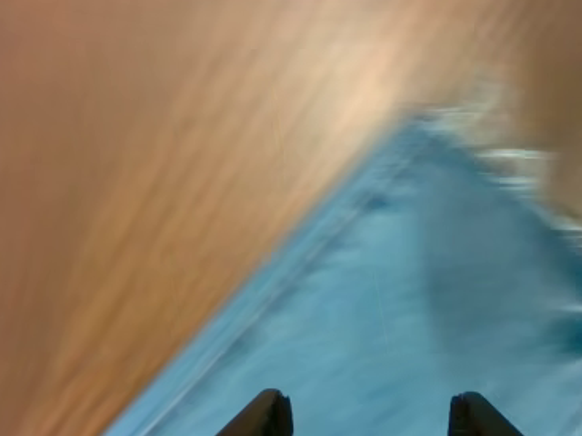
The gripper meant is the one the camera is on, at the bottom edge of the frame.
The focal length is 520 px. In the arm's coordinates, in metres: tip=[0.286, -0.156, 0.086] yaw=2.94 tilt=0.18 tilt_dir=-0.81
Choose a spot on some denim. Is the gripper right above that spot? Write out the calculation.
Denim: pixel (427, 297)
Going straight down, the gripper lands at: (410, 243)
Gap right in the picture ≈ 0.007 m
Gap up in the picture ≈ -0.020 m
Picture right, in the arm's axes = (cos(yaw), sin(yaw)) = (cos(2.94), sin(2.94)) = (-0.980, 0.200)
Picture up, in the arm's axes = (-sin(yaw), cos(yaw)) = (-0.200, -0.980)
Move = gap right × picture right + gap up × picture up = 0.007 × (-0.980, 0.200) + (-0.020) × (-0.200, -0.980) = (-0.003, 0.021) m
New position = tip + move = (0.286, -0.156) + (-0.003, 0.021) = (0.283, -0.135) m
Length of the move = √((-0.003)² + 0.021²) = 0.021 m
Lined up (within 0.02 m)? 0.021 ≥ 0.02, so no
